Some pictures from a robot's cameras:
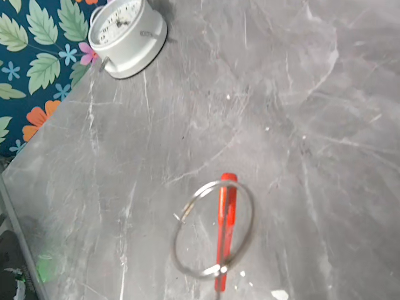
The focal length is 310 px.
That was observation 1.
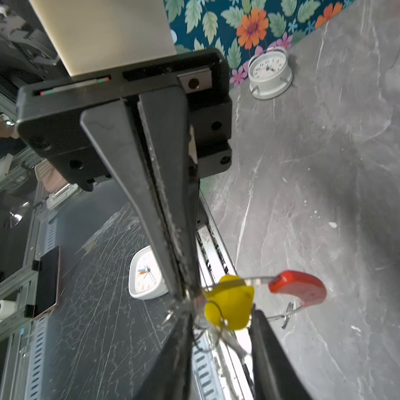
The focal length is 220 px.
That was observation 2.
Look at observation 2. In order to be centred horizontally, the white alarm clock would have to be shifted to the left.
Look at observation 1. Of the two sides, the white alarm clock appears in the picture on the left.
